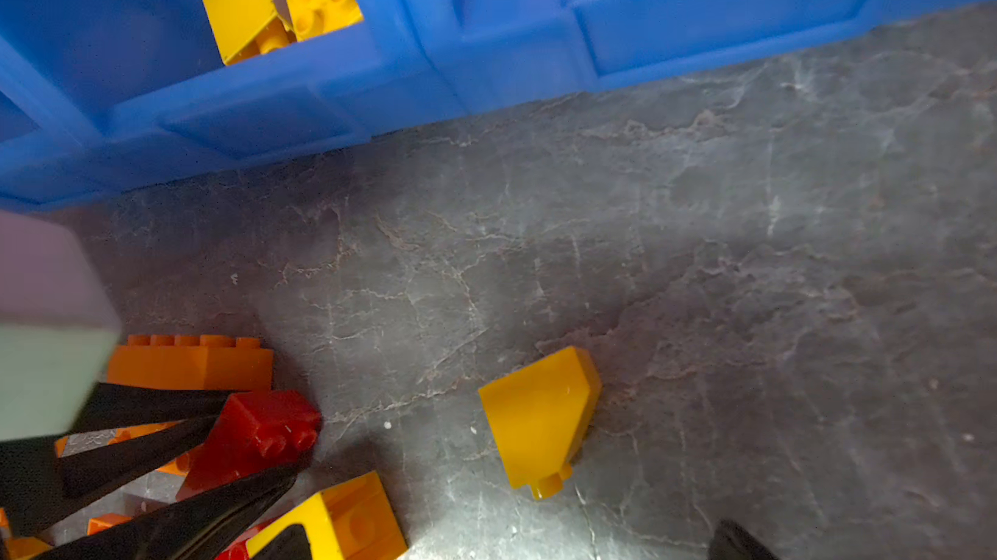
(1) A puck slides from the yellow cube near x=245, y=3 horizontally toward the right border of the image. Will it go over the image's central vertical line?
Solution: yes
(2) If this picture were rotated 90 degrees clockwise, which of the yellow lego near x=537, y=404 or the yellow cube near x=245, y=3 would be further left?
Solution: the yellow lego
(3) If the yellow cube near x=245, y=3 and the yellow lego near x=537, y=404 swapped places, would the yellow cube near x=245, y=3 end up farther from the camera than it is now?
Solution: no
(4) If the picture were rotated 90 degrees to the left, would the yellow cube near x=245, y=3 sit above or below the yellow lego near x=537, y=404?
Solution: below
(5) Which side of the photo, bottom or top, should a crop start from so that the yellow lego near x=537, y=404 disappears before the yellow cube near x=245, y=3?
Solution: bottom
